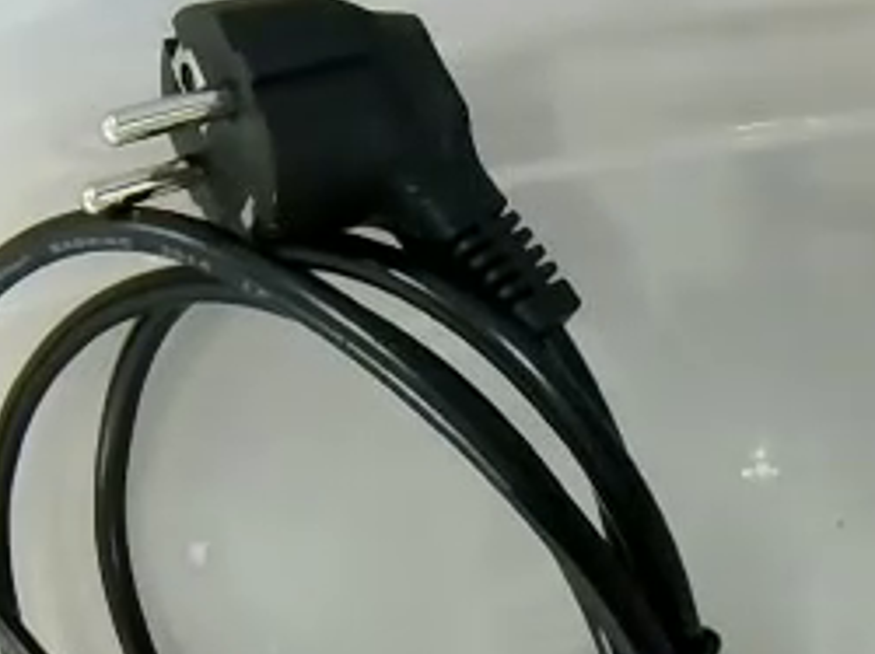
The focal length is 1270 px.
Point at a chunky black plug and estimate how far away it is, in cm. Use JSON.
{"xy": [344, 131], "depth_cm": 18.0}
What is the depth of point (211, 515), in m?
0.257
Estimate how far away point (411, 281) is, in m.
0.191
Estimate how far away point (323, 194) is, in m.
0.183
